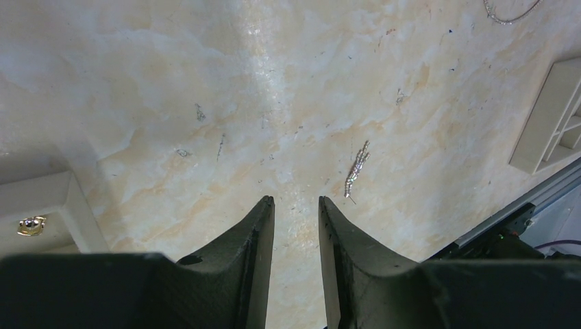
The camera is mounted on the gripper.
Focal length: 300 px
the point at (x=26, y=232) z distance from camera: 142 mm
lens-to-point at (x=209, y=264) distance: 68 mm
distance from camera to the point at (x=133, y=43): 134 mm
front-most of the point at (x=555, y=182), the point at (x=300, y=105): the point at (x=300, y=105)
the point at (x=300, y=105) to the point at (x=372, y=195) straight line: 129 mm
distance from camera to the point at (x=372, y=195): 278 mm
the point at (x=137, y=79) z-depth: 142 mm
